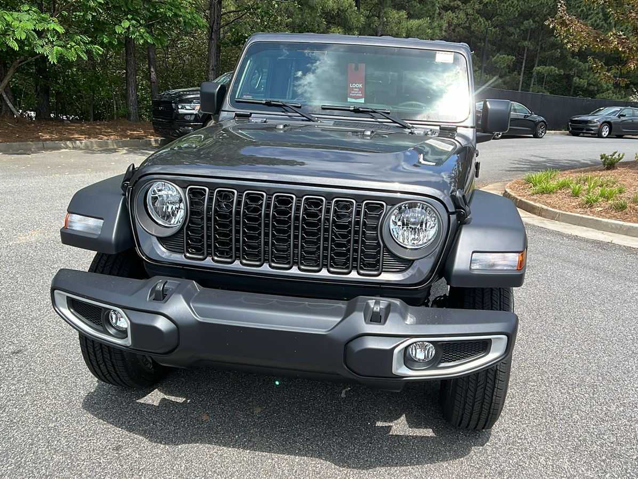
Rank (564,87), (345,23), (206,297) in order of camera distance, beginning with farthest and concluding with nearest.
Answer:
(564,87), (345,23), (206,297)

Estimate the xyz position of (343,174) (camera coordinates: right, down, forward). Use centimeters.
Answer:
(10, -26, 224)

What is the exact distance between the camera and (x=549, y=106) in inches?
1124

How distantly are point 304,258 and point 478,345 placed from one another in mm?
772

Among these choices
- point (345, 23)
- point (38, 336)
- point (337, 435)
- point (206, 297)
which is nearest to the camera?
point (206, 297)

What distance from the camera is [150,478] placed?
2.34 meters

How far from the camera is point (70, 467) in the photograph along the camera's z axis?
2.39 metres

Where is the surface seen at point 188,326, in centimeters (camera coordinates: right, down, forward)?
(-48, 32, 210)

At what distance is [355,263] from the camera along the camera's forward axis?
7.40 feet

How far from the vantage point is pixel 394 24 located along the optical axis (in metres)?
25.2

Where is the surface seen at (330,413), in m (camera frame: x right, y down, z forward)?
(0.06, 0.88, 2.82)

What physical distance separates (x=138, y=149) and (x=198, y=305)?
1273cm

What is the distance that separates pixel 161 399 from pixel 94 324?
76 centimetres

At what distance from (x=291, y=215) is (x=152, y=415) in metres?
1.31

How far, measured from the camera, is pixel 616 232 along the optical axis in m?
6.87

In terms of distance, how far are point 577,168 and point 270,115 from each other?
10036 millimetres

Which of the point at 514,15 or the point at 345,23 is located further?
the point at 514,15

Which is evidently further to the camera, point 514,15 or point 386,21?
point 514,15

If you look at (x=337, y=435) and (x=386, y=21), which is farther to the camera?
(x=386, y=21)

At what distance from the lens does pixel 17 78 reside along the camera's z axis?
16675mm

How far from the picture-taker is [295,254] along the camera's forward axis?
2.29m

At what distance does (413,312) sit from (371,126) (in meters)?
1.48

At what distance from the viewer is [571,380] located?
10.5ft
